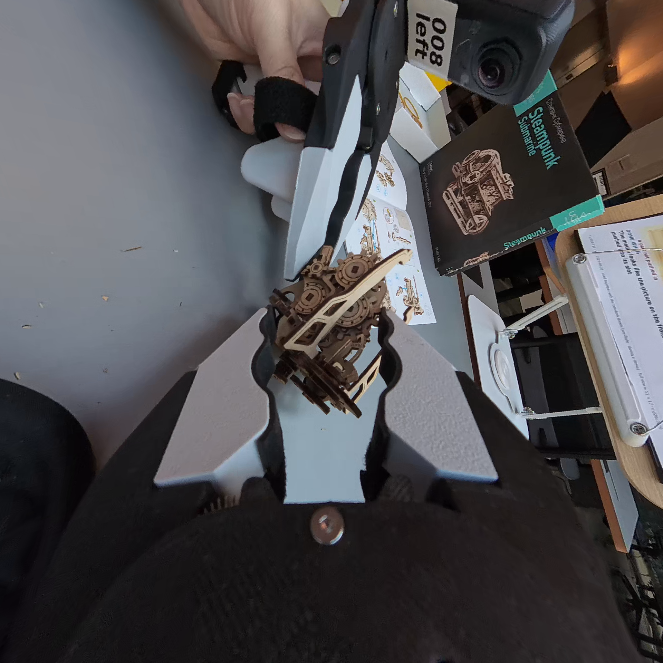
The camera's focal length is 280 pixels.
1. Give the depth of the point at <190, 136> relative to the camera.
~17.7 centimetres
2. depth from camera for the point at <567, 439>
~104.2 centimetres
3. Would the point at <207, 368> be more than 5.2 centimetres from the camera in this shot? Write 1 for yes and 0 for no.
1
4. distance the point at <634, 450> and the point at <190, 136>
~46.3 centimetres
